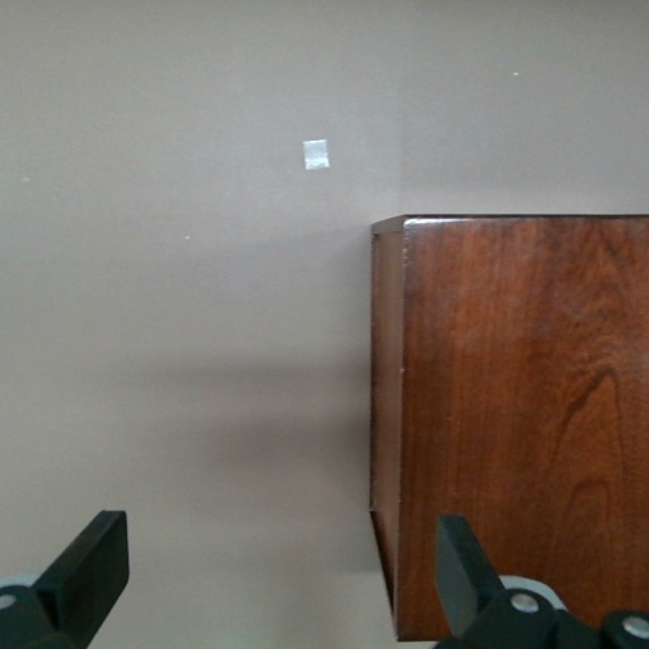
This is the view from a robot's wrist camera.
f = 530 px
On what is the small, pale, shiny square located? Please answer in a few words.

On the plain grey surface

Which way to the box at 568,419 from the tool tip, left or right?

Right

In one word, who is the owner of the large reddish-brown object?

Unknown

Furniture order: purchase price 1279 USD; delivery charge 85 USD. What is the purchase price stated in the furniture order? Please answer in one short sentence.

The stated purchase price is 1279 USD.

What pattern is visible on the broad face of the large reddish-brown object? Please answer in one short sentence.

It displays a wood grain pattern with darker, curved and pointed lines.

